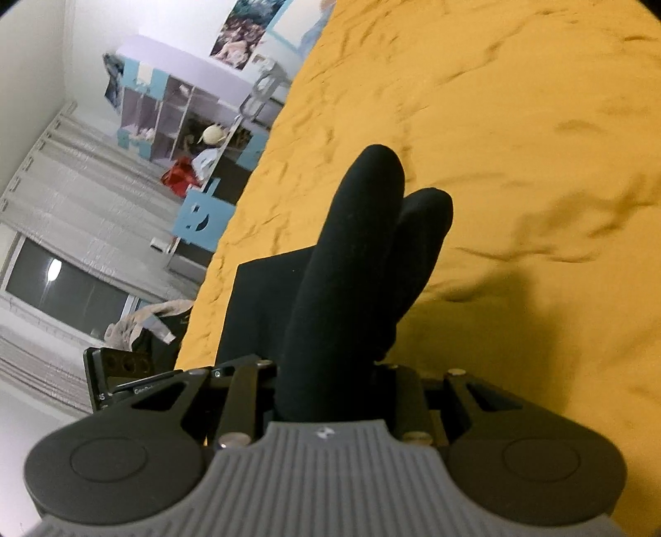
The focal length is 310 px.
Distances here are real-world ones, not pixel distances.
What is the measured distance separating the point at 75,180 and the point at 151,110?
1.263m

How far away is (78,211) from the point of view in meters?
2.434

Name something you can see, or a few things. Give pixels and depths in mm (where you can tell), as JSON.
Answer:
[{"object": "yellow bedspread", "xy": [516, 124], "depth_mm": 254}, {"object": "pants", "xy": [355, 256]}]

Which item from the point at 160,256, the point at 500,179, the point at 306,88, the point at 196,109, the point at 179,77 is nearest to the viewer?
the point at 500,179

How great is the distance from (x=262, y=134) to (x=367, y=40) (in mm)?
1300

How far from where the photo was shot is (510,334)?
19.3 cm

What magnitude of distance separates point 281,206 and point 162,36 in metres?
2.309

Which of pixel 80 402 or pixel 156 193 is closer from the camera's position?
pixel 80 402

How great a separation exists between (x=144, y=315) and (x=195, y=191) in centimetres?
108.7

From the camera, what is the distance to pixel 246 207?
1005 millimetres

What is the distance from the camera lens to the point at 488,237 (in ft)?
0.821

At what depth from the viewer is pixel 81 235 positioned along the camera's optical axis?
2434mm

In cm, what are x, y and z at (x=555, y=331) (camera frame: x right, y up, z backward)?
(15.1, -3.6, -16.4)

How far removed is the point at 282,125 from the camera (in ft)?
3.663

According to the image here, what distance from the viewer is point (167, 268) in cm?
278.7

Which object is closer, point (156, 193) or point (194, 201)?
point (194, 201)

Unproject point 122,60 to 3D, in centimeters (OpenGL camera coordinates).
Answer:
(-174.8, 183.8, -168.7)

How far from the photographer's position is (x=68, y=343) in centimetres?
216.1
